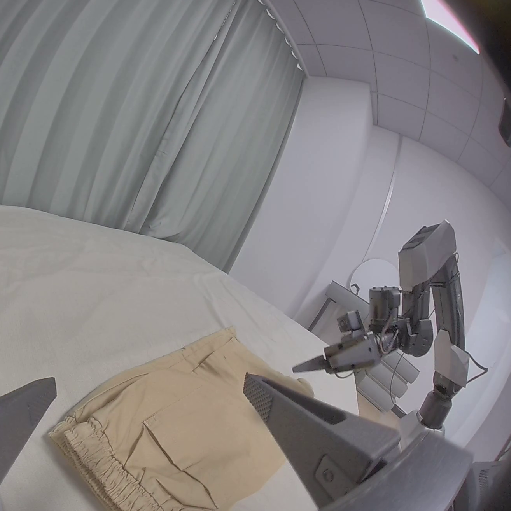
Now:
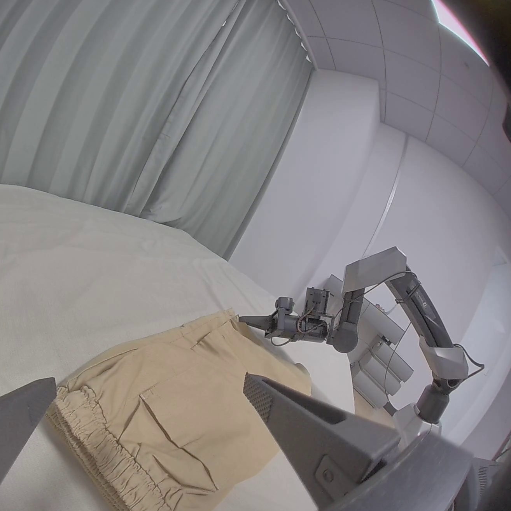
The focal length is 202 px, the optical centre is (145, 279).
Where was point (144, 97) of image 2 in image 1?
[140, 115]
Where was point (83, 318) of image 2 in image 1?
[87, 346]
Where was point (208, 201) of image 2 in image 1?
[207, 214]
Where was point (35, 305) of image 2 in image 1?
[40, 334]
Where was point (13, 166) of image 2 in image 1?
[13, 187]
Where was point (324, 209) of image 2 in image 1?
[322, 216]
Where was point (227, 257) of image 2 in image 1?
[227, 270]
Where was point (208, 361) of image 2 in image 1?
[209, 383]
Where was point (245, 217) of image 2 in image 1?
[244, 228]
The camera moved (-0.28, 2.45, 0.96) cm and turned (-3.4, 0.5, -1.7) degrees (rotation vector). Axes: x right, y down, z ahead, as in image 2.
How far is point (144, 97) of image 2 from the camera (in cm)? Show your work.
Match in image 1: (140, 115)
Lens distortion: too large to triangulate
Depth ≈ 89.5 cm
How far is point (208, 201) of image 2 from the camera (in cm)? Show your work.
Match in image 1: (207, 214)
Lens distortion: small
Corrected for the turn = (207, 214) rotated by (3.4, -0.5, 1.7) degrees = (208, 203)
Disparity in y = 203 − 201 = 2 px, too small to triangulate
Depth ≈ 157.2 cm
